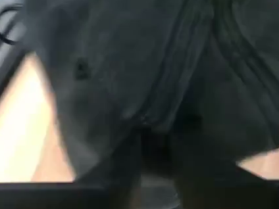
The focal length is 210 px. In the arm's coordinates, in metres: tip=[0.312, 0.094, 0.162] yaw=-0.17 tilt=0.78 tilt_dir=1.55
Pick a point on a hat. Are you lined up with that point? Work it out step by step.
Hat: at (183, 76)
Spot straight below the gripper: (151, 134)
Offset right in the image ~ 0.017 m
Offset up in the image ~ 0.021 m
Image right, in the arm's axes = (cos(yaw), sin(yaw)) = (cos(-0.17), sin(-0.17)) = (0.986, -0.169)
Image up, in the arm's axes = (-sin(yaw), cos(yaw)) = (0.169, 0.986)
Move = offset right * image right + offset up * image up = 0.017 * (0.986, -0.169) + 0.021 * (0.169, 0.986) = (0.020, 0.018) m
Target = tip + move = (0.312, 0.094) + (0.020, 0.018) = (0.332, 0.112) m
Length of the move = sqrt(0.020**2 + 0.018**2) = 0.027 m
Lined up (within 0.02 m)? 0.027 >= 0.02, so no
